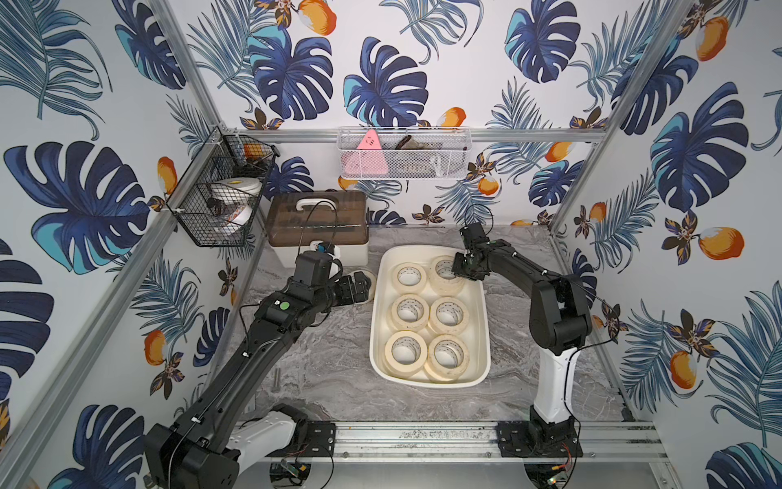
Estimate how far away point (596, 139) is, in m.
0.958
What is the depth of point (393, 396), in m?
0.831
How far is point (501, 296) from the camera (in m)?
1.030
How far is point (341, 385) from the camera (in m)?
0.851
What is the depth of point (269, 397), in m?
0.830
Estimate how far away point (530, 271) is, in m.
0.622
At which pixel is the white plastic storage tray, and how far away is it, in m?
(427, 329), 0.932 m
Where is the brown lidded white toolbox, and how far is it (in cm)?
(343, 222), 93.4 cm
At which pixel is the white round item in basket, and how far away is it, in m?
(233, 190), 0.806 m
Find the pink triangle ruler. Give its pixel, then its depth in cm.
(368, 159), 88.5 cm
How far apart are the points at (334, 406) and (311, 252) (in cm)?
46.4
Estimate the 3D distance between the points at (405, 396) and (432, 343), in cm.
16.0
